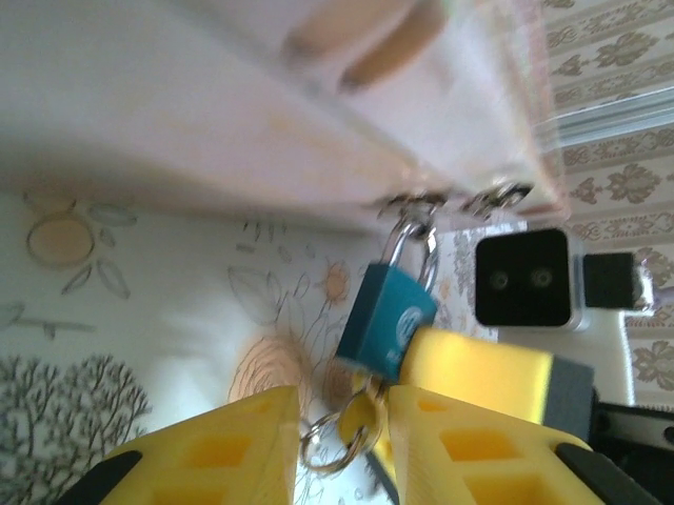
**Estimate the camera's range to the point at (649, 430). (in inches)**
5.1 in.

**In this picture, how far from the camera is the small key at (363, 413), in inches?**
4.0 in.

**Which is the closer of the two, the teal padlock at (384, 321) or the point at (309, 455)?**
The teal padlock at (384, 321).

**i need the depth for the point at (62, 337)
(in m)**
0.083 m.

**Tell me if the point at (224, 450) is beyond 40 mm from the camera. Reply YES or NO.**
YES.

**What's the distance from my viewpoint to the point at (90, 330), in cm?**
8.7 cm.

